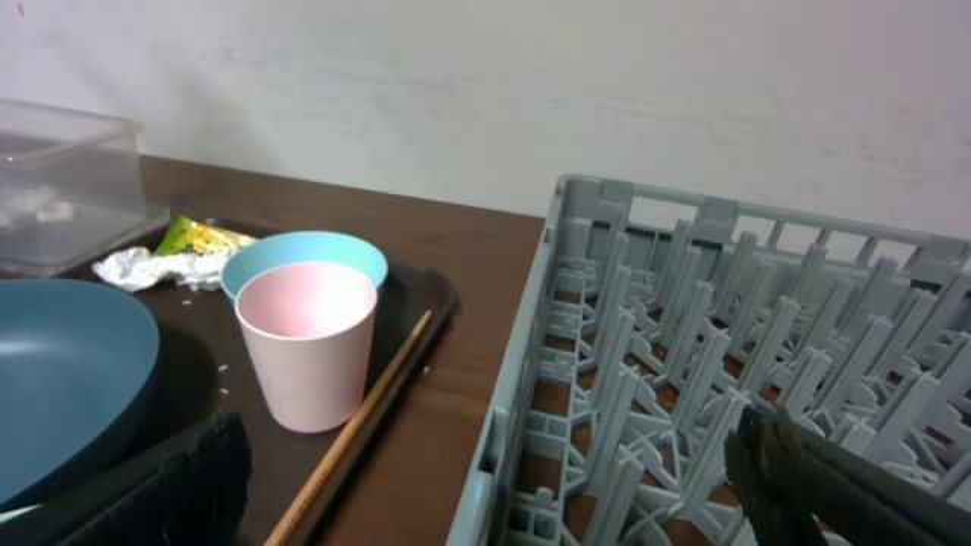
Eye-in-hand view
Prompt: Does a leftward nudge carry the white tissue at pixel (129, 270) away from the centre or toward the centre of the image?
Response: Away from the centre.

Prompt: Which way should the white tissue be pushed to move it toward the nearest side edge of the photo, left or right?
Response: Left.

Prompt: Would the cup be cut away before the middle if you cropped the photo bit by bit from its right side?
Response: No.

